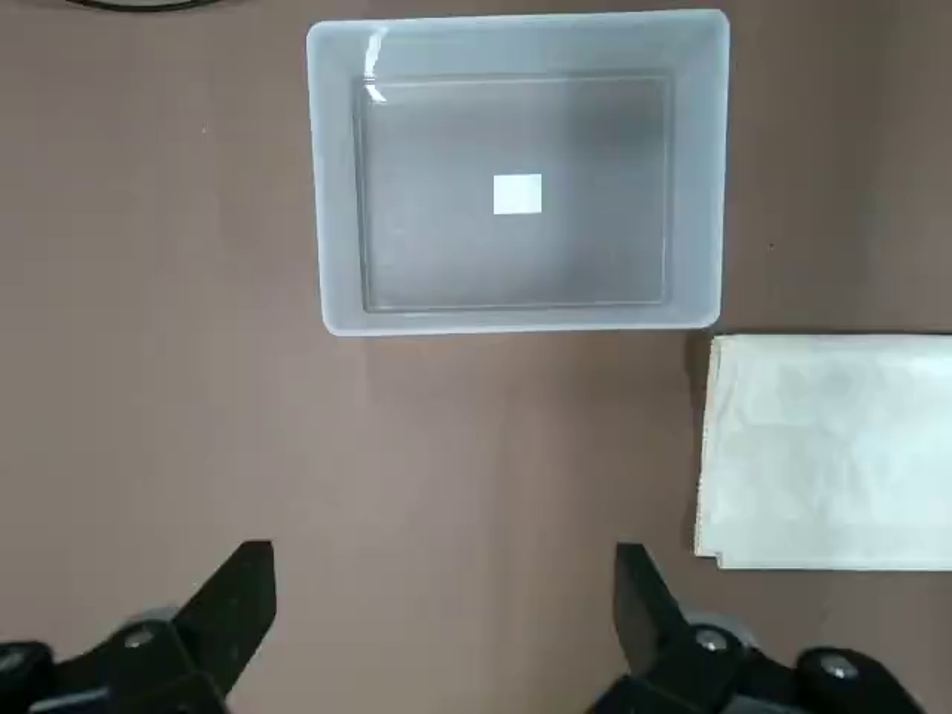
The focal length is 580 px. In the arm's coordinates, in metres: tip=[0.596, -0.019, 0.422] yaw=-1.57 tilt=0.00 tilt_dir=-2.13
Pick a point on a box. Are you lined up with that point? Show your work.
Box: pixel (338, 195)
Where the gripper would land: (476, 361)
Error right in the picture ≈ -0.118 m
Error up in the picture ≈ 0.152 m
Picture right, in the arm's axes = (cos(yaw), sin(yaw)) = (cos(-1.57), sin(-1.57)) = (0.001, -1.000)
Picture up, in the arm's axes = (-sin(yaw), cos(yaw)) = (1.000, 0.001)
Move = error right × picture right + error up × picture up = -0.118 × (0.001, -1.000) + 0.152 × (1.000, 0.001) = (0.152, 0.118) m
Goal = tip + move = (0.596, -0.019) + (0.152, 0.118) = (0.748, 0.099) m
Length of the move = √(0.152² + 0.118²) = 0.192 m
Lined up (within 0.02 m)? 0.192 ≥ 0.02, so no
